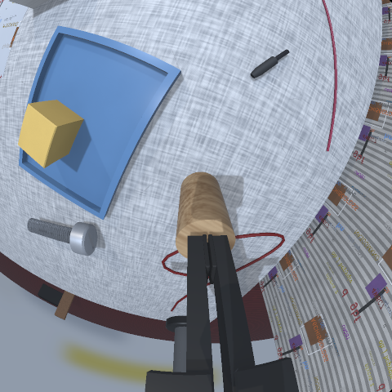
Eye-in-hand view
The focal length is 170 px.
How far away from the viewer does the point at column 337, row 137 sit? roughly 5.4 inches
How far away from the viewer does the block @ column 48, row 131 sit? roughly 3.4 inches
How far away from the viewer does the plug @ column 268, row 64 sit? roughly 4.0 inches
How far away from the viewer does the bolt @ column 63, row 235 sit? roughly 6.2 inches
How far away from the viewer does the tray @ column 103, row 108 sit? roughly 4.6 inches
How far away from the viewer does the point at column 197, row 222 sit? roughly 3.7 inches
